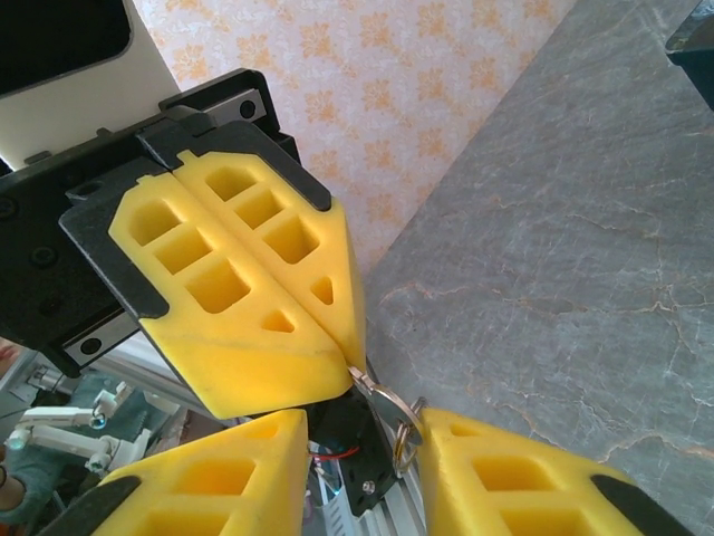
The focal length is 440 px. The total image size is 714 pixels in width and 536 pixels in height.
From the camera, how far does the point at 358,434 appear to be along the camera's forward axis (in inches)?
19.41

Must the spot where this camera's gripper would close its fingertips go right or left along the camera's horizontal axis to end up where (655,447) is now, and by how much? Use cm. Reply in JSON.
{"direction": "right", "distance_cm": 18.4}

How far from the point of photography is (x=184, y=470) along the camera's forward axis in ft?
0.223

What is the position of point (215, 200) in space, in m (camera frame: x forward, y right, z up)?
(0.101, -0.034, 0.015)

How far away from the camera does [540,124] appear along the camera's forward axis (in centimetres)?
56.8

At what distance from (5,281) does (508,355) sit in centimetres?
38.2

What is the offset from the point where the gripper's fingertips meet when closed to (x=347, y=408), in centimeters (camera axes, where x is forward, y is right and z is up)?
(40.6, -1.6, -12.9)

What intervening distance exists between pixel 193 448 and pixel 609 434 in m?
0.309

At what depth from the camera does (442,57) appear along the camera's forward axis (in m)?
0.711

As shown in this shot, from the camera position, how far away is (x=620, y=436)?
11.37 inches

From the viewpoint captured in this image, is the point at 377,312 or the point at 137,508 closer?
the point at 137,508

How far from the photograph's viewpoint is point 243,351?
82mm

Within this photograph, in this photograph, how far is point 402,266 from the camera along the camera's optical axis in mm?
664

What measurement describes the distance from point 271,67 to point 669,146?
52.8cm

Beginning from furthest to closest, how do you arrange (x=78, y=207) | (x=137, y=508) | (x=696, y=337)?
(x=696, y=337), (x=78, y=207), (x=137, y=508)

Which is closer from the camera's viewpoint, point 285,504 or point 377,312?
point 285,504

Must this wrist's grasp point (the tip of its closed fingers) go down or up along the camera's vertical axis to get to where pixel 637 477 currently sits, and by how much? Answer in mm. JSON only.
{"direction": "down", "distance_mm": 97}

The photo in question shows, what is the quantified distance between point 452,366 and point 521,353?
0.086 m

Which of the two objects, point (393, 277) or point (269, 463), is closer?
point (269, 463)

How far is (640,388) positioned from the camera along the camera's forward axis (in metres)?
0.296

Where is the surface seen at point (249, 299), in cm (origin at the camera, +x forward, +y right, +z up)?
(8.6, -2.2, -0.7)

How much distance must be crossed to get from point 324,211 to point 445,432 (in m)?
0.054

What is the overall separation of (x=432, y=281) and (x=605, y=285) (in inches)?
9.45

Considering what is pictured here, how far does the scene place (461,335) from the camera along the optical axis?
47.2 centimetres

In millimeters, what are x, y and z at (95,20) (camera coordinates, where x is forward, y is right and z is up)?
(99, -61, 56)

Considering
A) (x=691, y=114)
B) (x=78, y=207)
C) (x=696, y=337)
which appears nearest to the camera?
(x=78, y=207)

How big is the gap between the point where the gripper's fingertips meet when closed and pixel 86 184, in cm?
8.8
